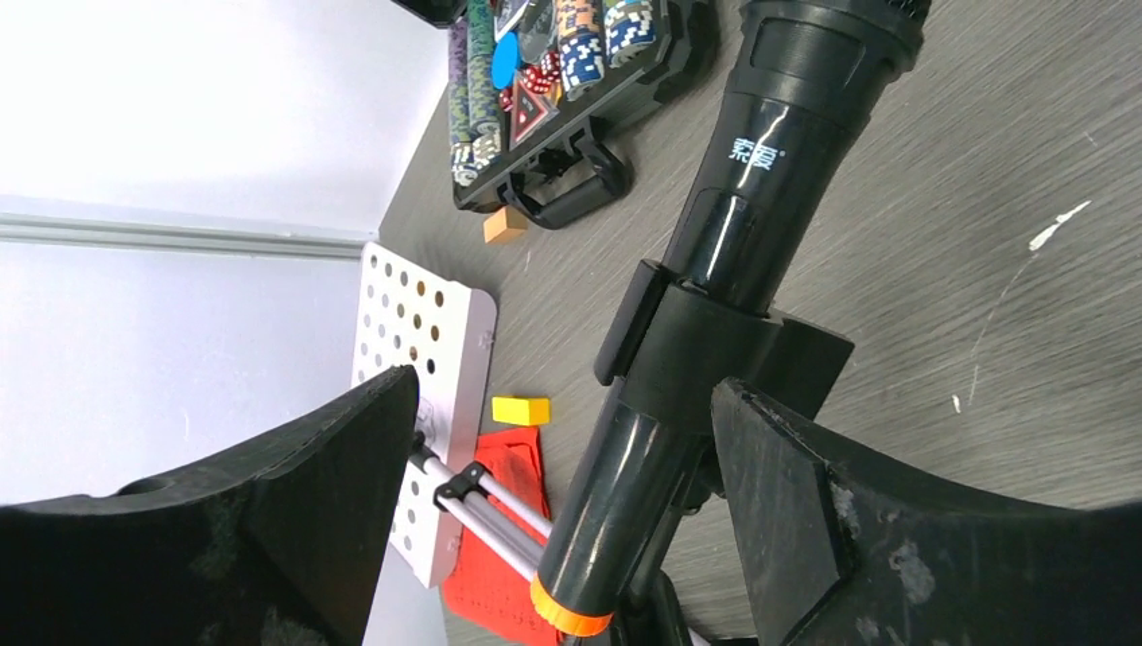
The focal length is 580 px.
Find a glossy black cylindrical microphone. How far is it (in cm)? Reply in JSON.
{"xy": [826, 47], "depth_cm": 14.9}
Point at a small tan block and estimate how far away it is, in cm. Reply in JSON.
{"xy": [505, 225], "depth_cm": 60.9}
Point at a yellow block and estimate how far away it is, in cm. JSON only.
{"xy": [517, 411], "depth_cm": 58.4}
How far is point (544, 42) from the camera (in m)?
0.468
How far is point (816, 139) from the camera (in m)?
0.156
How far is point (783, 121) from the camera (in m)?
0.156
